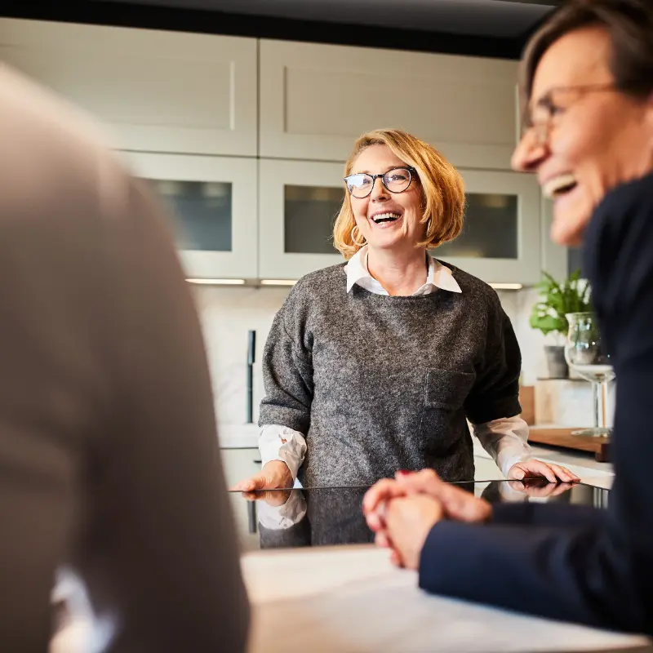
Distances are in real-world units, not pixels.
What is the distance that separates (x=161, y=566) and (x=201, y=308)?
0.44 ft

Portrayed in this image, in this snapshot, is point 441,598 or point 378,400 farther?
point 378,400

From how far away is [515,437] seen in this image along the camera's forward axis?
4.62 feet

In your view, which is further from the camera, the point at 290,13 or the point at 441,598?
the point at 290,13

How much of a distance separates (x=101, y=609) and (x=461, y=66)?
274 cm

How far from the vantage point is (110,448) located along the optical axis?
0.33 m

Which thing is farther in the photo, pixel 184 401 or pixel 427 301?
pixel 427 301

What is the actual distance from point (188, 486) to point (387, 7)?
2.81 metres

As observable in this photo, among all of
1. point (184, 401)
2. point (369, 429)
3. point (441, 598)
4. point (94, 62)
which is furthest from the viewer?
point (94, 62)

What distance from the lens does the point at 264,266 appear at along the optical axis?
102 inches

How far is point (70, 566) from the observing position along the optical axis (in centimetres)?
35

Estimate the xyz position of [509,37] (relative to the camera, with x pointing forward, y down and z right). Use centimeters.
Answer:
(306, -127, 81)

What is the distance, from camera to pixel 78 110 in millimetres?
352

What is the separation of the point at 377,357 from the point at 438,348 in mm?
129

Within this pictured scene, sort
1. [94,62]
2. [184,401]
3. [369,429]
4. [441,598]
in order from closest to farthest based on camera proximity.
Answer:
1. [184,401]
2. [441,598]
3. [369,429]
4. [94,62]

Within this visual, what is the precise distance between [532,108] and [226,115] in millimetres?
2038

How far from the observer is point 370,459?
1.40m

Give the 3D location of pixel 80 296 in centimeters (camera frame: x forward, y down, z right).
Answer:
(31, -1, -11)

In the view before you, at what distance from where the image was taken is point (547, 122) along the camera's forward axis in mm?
661

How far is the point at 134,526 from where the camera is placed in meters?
0.35

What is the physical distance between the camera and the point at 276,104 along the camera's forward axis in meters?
2.60

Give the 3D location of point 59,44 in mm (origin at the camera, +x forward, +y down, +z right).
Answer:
(2434, -987, -933)

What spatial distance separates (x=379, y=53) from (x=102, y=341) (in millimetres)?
2604
